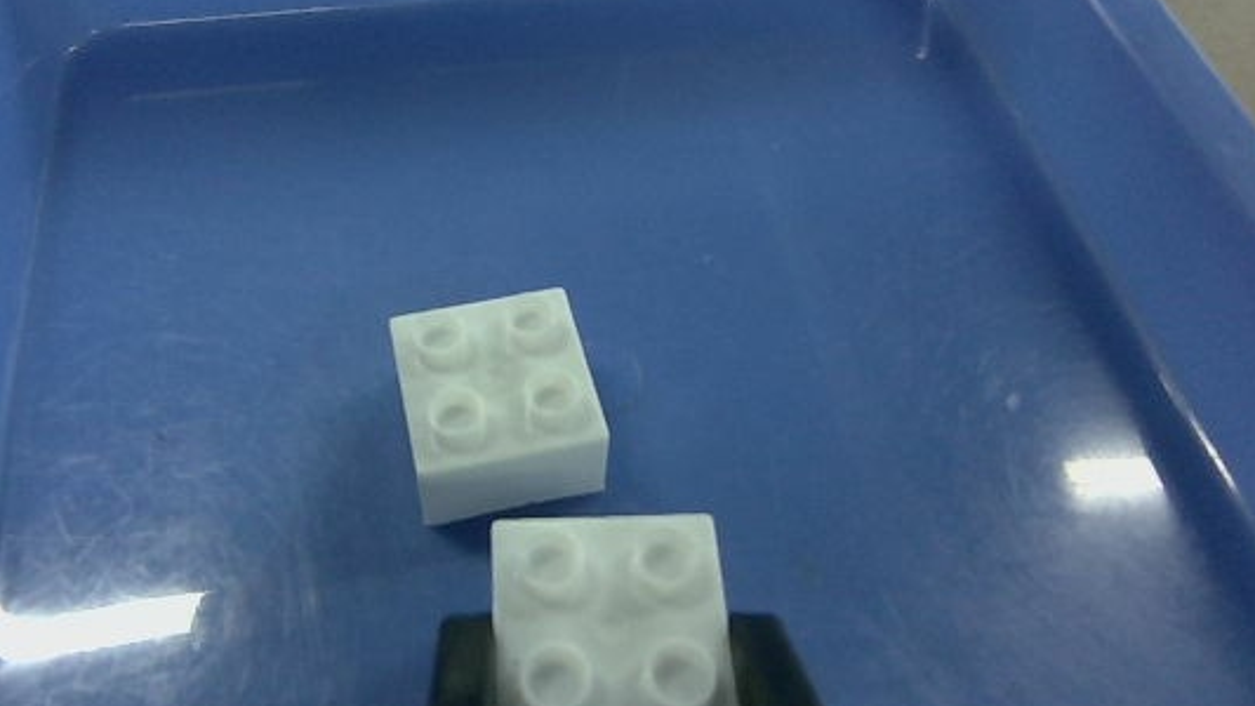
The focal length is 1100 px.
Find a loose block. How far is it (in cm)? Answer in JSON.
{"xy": [497, 398], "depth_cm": 18.2}
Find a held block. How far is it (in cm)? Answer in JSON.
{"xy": [613, 641], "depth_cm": 14.5}
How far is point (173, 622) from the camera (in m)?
0.18
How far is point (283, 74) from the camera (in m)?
0.26
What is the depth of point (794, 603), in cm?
18.2
